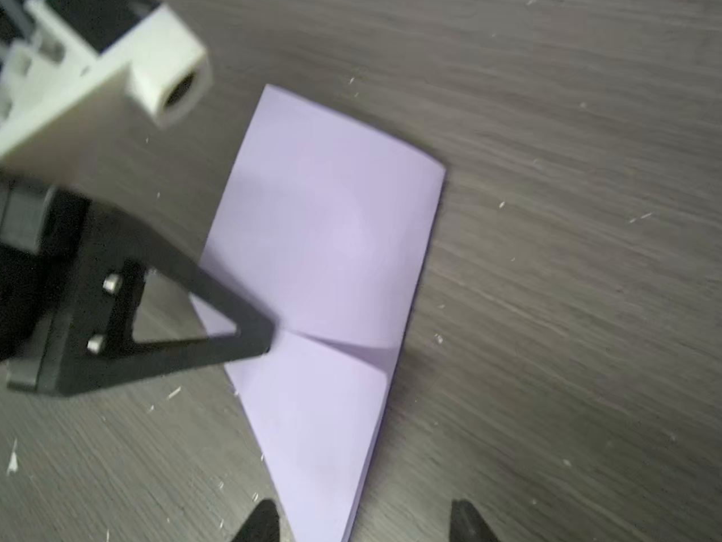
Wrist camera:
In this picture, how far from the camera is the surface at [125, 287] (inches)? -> 5.9
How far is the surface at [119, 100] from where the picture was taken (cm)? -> 14.7
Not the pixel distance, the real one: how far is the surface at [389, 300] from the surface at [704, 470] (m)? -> 0.134
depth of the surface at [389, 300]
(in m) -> 0.188
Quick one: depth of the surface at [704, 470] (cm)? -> 13.0
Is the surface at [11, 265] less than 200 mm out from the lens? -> yes
